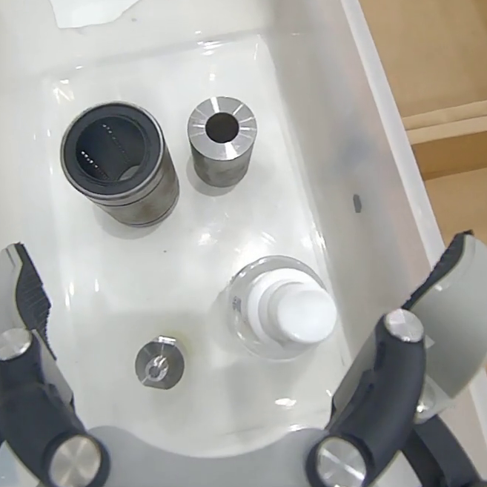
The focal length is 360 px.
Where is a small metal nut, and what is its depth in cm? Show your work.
Position in the image: (159, 366)
Edges: (159, 336), (159, 388)
Apparent size = 388 - 336 = 52 px
Real size ≈ 2.5 cm
Distance from the camera = focal length · real size / apparent size = 360 · 2.5 / 52 = 17.3 cm
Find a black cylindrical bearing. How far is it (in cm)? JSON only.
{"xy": [119, 163], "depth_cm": 22.2}
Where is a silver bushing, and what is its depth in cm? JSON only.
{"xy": [222, 141], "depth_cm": 20.6}
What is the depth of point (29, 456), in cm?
6.4
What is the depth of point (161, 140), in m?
0.172
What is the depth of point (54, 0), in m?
0.203
